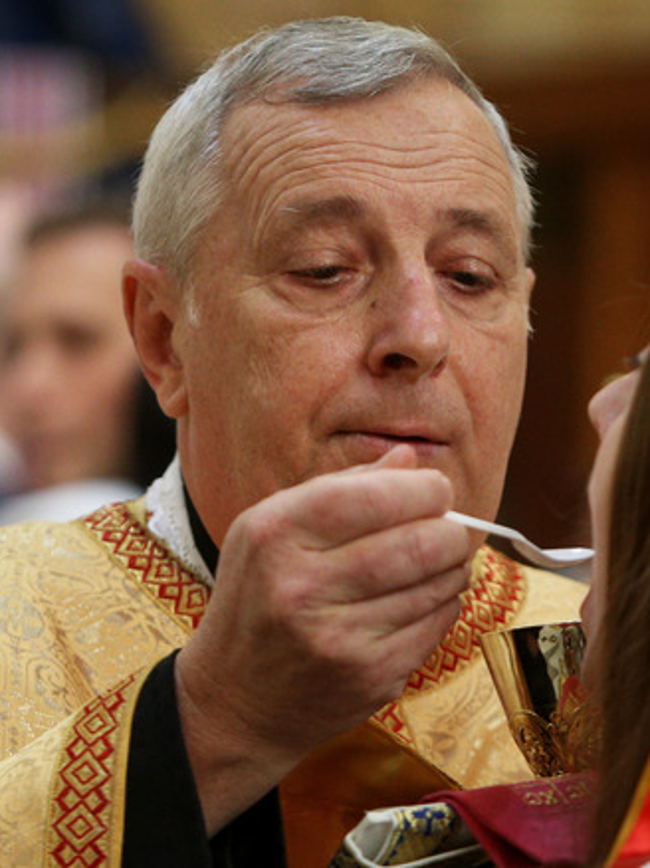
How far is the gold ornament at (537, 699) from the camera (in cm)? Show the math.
Opposite edges: (537, 626), (537, 777)
Physical size ≈ 17.3 cm
Size in pixels = 777 - 626 = 151 px
Focal length ≈ 3940 px
Distance = focal length * physical size / size in pixels = 3940 * 17.3 / 151 = 451.4 cm
